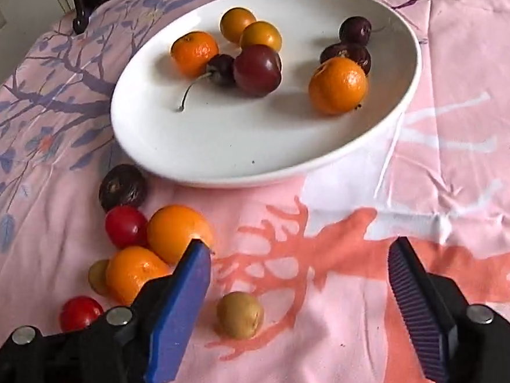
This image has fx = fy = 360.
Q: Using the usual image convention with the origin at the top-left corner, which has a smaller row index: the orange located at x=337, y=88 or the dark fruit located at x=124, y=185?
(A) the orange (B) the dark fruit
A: A
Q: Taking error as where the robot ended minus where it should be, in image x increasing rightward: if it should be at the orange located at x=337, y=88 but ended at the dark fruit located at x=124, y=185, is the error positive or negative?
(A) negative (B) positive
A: A
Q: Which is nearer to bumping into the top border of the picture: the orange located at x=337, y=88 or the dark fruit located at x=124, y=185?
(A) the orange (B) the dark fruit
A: A
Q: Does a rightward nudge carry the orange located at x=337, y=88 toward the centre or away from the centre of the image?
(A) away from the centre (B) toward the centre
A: A
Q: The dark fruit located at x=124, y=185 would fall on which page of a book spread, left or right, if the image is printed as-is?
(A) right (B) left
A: B
